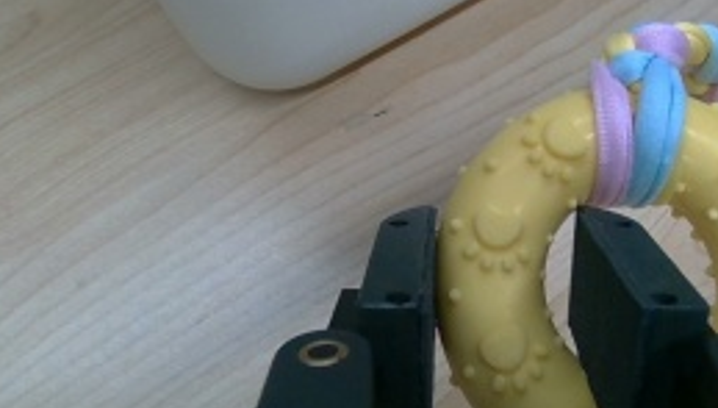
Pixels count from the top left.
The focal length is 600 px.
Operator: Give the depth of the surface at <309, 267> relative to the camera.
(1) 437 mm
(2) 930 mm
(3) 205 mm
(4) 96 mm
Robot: (3)
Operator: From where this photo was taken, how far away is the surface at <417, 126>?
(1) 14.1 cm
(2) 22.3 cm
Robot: (2)
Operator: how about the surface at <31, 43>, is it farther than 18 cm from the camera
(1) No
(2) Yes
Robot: (2)
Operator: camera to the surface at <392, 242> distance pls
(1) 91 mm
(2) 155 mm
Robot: (1)
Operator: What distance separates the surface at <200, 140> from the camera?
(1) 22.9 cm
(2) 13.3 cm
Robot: (1)
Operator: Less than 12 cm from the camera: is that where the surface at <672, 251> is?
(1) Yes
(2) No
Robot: (2)
